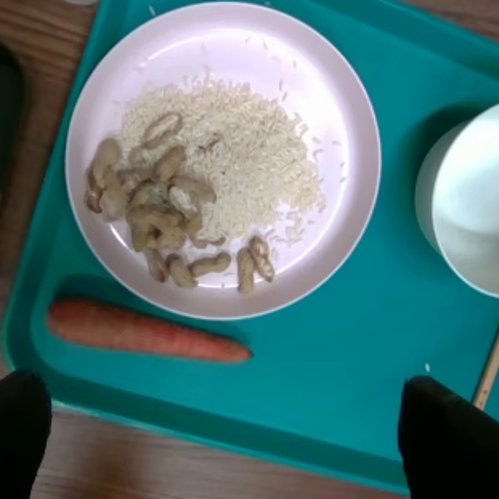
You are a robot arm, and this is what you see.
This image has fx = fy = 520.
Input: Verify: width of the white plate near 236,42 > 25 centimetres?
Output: no
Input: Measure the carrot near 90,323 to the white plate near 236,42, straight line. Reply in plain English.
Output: approx 18.6 centimetres
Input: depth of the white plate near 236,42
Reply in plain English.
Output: Around 30.8 centimetres.
